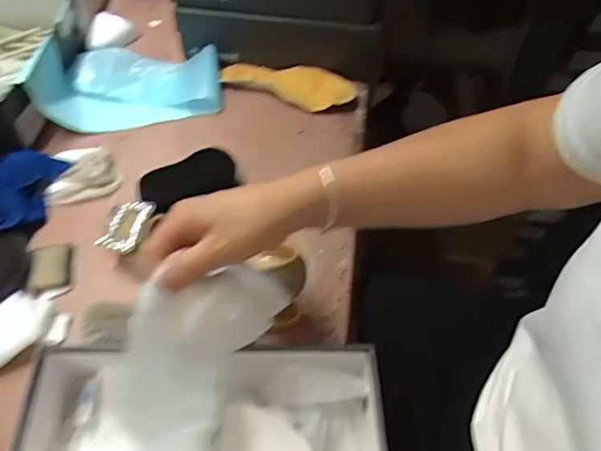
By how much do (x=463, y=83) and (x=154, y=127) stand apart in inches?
31.78

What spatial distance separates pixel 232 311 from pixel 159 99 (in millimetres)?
456

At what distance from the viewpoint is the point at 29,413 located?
45.3cm

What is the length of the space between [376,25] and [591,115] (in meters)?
0.435

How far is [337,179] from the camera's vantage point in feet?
1.327

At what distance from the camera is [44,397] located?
18.22 inches

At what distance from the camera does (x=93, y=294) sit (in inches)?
21.51

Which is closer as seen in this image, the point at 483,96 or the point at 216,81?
the point at 216,81

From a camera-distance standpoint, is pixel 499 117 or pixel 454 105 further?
pixel 454 105

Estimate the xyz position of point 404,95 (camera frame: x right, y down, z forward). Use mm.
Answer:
(215, -270, 1073)

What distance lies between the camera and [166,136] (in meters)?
0.698

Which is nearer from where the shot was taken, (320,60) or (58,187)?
(58,187)

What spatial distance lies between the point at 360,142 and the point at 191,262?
408mm

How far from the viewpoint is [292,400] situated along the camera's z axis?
463 mm

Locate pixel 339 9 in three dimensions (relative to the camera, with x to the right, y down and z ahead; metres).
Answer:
(0.052, -0.297, 0.702)

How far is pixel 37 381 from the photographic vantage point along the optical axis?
460 millimetres

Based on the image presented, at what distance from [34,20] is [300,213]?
65.1cm

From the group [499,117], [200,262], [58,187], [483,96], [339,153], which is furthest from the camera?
[483,96]

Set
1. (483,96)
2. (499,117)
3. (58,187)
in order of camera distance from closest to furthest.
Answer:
1. (499,117)
2. (58,187)
3. (483,96)

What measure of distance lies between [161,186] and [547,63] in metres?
0.950

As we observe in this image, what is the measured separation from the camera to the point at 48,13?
29.65 inches

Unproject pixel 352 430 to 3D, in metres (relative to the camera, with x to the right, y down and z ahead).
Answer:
(0.047, 0.190, 0.474)

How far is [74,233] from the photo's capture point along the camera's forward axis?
591 millimetres
